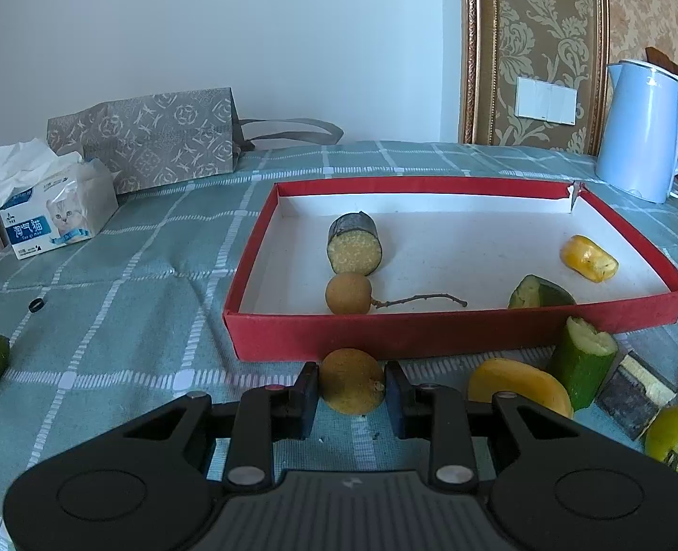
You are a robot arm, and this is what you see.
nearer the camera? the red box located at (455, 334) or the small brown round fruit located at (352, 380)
The small brown round fruit, it seems.
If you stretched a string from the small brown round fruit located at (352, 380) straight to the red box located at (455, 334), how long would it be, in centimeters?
About 6.2 centimeters, straight-line.
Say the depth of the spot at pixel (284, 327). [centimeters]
It's roughly 16.5 centimeters from the lens.
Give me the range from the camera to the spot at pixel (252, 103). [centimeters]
Its depth is about 67.0 centimeters.
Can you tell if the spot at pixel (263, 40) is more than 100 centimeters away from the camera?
Nope
